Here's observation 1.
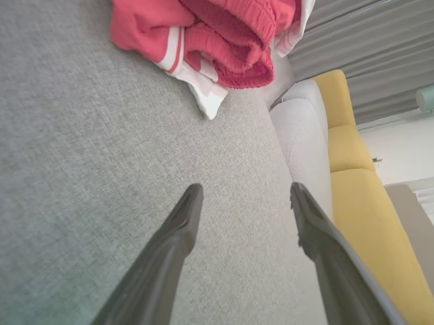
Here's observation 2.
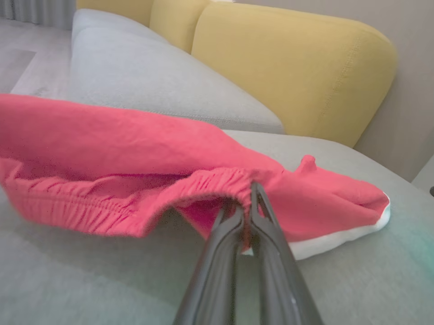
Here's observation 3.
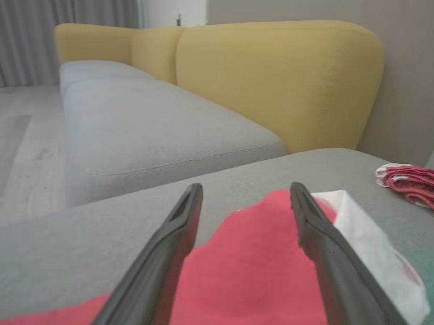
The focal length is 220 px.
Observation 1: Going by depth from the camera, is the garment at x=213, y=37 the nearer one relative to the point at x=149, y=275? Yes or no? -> No.
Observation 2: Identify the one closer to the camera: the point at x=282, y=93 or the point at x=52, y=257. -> point at x=52, y=257
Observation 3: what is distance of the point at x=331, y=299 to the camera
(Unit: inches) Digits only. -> 2.4
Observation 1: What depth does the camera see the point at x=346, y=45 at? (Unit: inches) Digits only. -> 114.9
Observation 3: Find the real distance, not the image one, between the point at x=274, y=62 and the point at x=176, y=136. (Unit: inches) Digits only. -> 16.6
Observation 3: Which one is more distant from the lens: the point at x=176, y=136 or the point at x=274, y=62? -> point at x=274, y=62
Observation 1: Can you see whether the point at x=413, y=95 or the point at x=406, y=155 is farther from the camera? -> point at x=413, y=95
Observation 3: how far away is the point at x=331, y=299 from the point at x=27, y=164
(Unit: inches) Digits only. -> 55.7
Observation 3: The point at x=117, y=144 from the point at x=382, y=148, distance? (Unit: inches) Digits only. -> 34.3
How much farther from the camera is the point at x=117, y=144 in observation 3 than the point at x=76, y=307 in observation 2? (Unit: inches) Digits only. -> 16.4
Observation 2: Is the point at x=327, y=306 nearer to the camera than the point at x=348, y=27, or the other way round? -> point at x=327, y=306
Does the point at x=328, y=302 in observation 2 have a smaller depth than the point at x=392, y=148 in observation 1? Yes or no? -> Yes.
